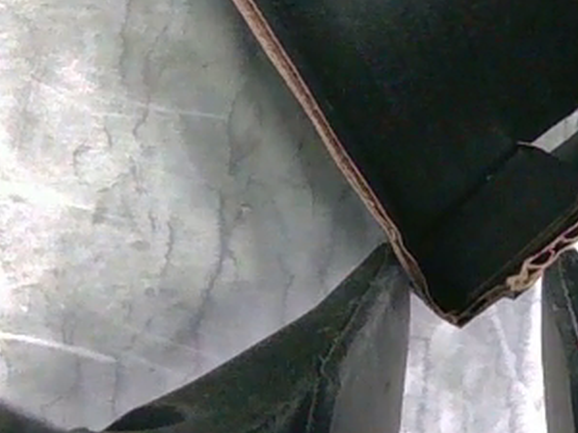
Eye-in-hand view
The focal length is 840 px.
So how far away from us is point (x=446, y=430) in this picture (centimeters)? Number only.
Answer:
18.0
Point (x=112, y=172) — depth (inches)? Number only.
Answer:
5.4
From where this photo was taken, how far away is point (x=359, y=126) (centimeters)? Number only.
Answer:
13.9
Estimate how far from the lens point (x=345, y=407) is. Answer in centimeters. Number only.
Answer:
9.2
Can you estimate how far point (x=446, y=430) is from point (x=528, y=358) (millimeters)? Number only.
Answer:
24
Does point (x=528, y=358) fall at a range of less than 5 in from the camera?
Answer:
no
